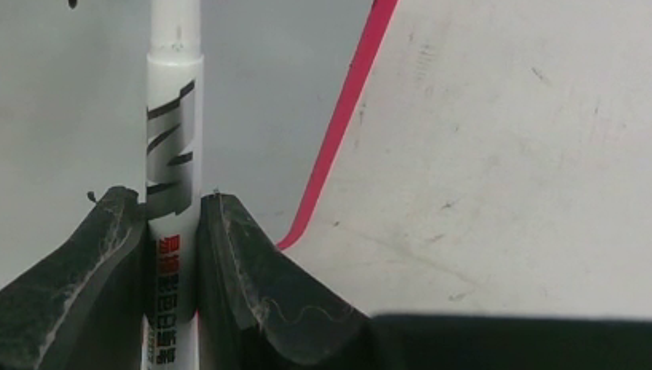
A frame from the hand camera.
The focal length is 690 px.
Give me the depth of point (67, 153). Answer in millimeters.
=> 262 millimeters
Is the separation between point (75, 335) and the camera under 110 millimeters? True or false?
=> True
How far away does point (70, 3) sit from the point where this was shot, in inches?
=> 10.5 inches
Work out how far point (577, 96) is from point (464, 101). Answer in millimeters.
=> 56 millimeters
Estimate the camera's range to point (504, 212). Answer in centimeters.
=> 32.5 centimeters
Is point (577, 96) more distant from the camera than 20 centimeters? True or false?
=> True
